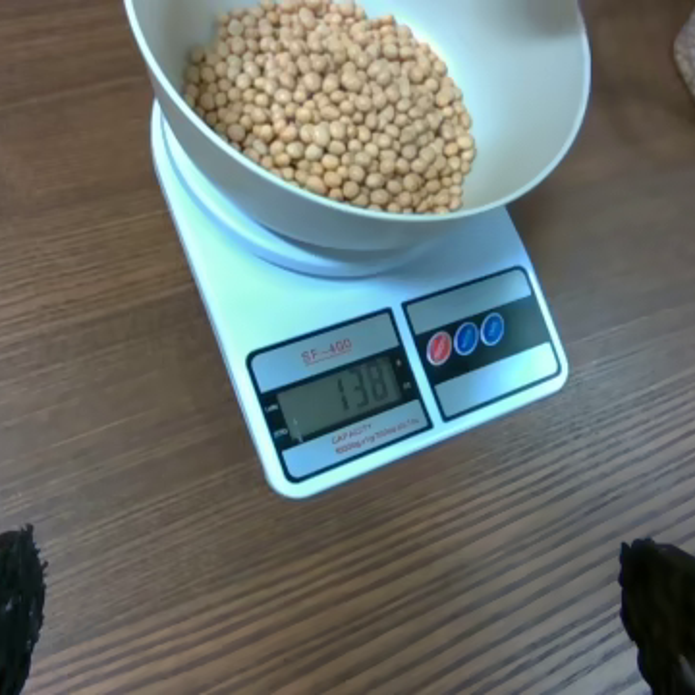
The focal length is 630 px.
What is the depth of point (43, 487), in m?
0.240
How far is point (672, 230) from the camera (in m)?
0.358
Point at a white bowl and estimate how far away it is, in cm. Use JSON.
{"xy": [510, 45], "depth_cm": 26.3}
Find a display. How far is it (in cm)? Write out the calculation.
Pixel: (348, 394)
Edges: (286, 419), (395, 375)
Apparent size = sqrt((395 - 286)^2 + (419 - 375)^2) = 118 px
True size ≈ 5.0 cm
Distance from the camera = focal length * true size / apparent size = 630 * 5.0 / 118 = 26.7 cm
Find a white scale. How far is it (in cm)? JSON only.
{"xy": [390, 346], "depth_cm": 27.1}
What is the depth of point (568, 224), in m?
0.339
